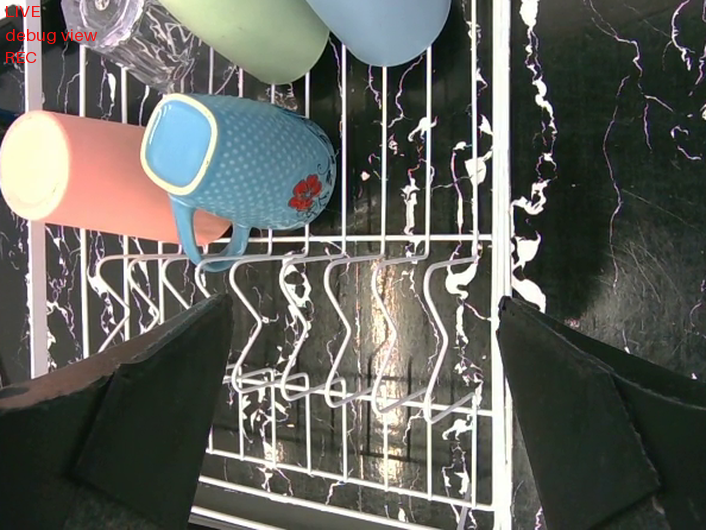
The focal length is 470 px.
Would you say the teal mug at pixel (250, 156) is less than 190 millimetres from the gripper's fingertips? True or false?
True.
